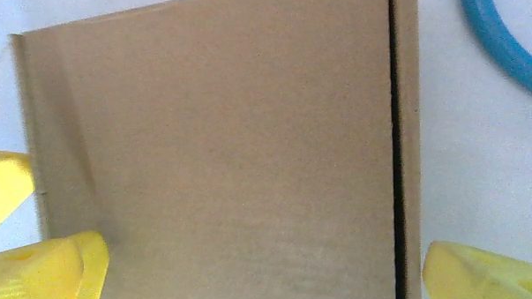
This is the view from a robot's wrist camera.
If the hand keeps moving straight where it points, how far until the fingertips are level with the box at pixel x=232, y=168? 0.024 m
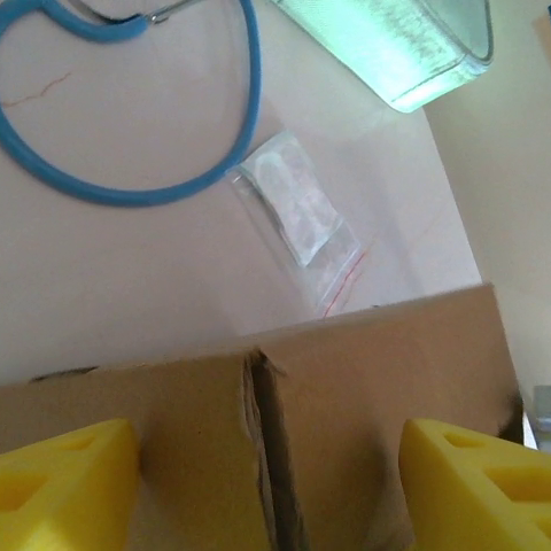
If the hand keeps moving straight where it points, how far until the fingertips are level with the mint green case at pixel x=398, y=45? 0.373 m
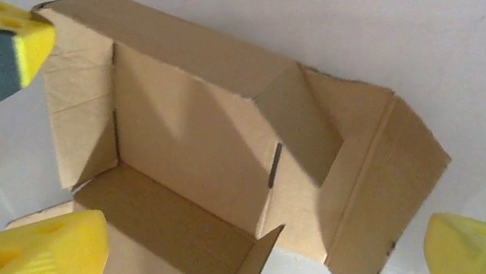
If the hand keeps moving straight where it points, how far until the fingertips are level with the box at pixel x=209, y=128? 0.149 m
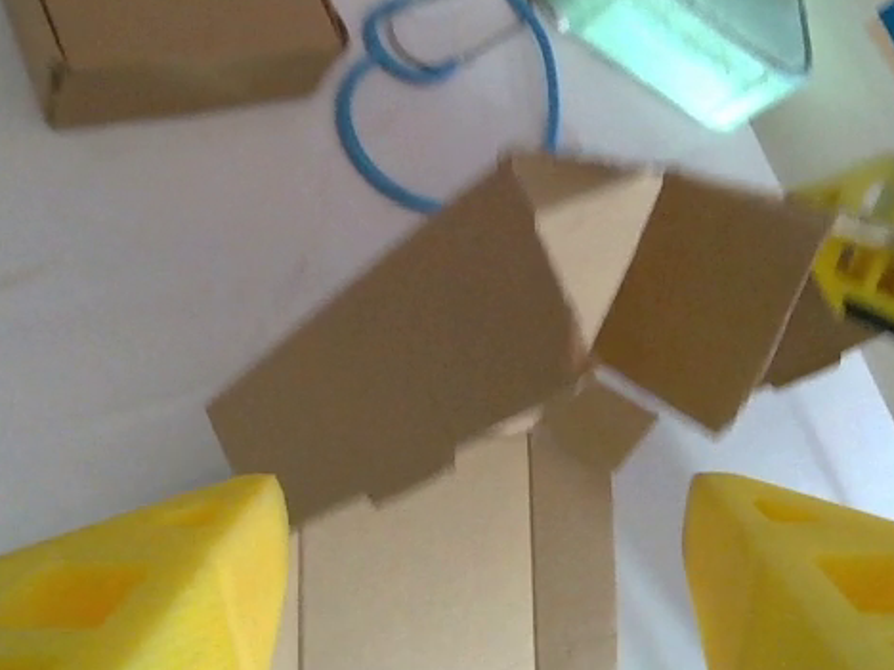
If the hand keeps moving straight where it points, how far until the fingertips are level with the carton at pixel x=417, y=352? 0.076 m
